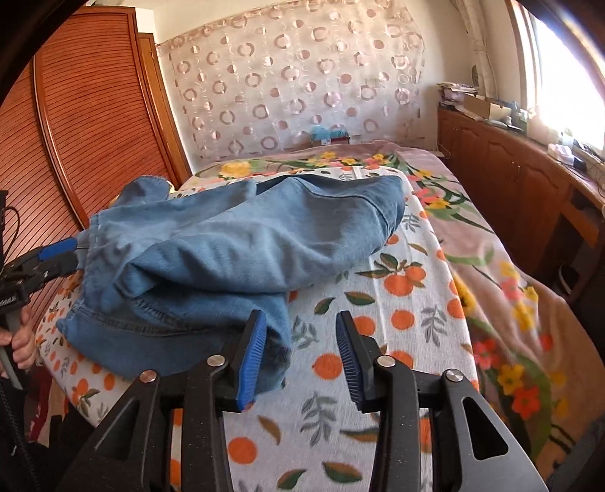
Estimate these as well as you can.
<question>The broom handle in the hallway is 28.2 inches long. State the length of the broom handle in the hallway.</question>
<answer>28.2 inches</answer>
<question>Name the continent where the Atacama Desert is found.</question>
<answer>South America</answer>
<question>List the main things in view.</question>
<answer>denim clothing, bed, patterned fabrics, gripper, wooden furniture, curtain, window</answer>
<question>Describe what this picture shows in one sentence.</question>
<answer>A crumpled piece of blue denim clothing lies on a bed covered with patterned fabric, with dark gripper jaws in the foreground and wooden furniture on both sides of the room.</answer>
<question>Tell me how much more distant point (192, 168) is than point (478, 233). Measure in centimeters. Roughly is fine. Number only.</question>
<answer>156</answer>
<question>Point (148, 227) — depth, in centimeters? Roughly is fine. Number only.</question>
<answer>28</answer>
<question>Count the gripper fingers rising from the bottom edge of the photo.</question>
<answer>two</answer>
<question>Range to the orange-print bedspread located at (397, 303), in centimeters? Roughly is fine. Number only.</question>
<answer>18</answer>
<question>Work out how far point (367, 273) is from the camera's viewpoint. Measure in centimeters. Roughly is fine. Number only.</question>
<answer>21</answer>
